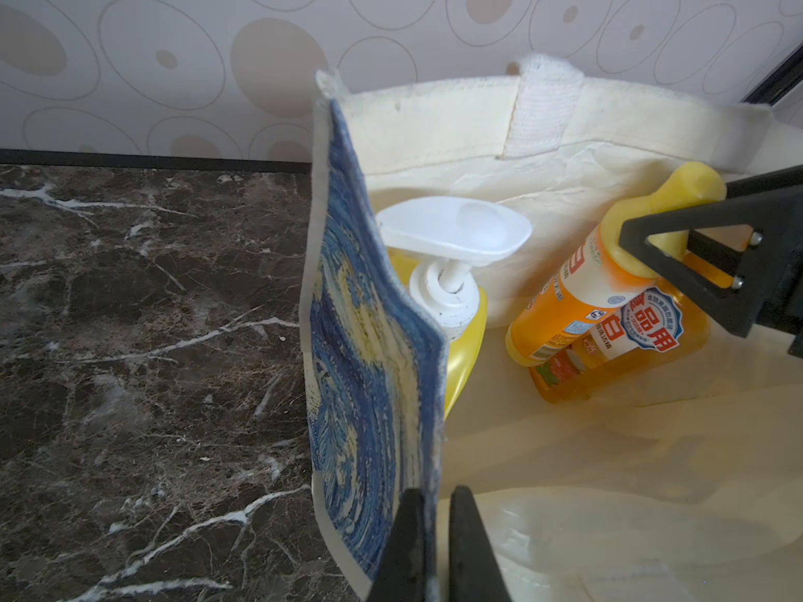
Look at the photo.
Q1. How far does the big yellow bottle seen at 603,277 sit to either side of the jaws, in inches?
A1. Right by 4.4 inches.

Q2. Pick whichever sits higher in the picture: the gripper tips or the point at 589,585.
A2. The gripper tips.

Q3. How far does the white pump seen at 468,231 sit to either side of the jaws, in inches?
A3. Right by 0.5 inches.

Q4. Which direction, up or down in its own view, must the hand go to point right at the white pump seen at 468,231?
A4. Up.

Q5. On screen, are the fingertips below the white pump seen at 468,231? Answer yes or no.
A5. Yes.

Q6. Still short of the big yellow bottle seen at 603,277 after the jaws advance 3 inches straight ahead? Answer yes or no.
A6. Yes.

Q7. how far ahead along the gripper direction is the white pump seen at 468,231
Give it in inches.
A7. 2.2 inches.

